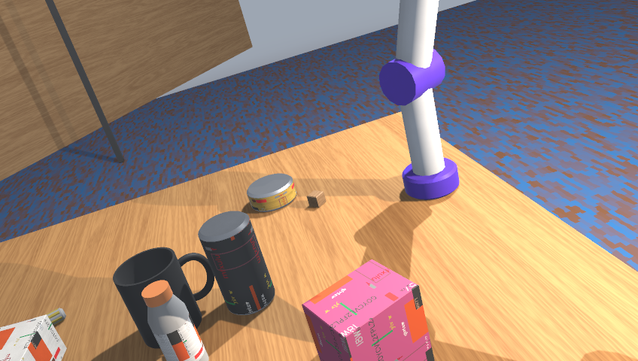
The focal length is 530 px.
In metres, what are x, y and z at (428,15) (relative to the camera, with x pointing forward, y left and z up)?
(0.699, -0.144, 0.217)

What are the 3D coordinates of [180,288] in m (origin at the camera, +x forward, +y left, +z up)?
(0.657, 0.171, -0.133)

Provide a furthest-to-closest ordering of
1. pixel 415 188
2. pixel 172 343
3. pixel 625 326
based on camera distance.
pixel 415 188 → pixel 172 343 → pixel 625 326

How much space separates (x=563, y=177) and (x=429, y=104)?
4.713 feet

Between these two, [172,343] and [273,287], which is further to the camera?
[273,287]

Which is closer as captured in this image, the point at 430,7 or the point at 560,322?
the point at 560,322

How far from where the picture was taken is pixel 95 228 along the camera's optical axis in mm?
1047

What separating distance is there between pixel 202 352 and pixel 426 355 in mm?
273

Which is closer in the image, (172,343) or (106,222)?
(172,343)

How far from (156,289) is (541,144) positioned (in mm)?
2048

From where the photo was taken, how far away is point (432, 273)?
26.15 inches

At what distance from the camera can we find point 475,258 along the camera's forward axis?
66.9cm

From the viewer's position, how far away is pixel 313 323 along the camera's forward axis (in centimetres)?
45.6

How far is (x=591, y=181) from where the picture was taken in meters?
1.920

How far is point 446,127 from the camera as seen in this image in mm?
2682

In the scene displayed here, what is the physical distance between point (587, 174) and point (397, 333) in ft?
5.891

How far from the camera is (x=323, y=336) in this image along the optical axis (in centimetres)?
44.9

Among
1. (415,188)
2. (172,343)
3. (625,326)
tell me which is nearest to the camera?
(625,326)

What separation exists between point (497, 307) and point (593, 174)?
1.610m

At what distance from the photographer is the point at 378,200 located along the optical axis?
864 mm

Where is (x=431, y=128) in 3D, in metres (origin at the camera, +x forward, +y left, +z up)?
(0.791, -0.167, 0.078)

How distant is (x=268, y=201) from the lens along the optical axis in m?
0.911

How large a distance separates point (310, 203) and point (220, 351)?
0.329 meters
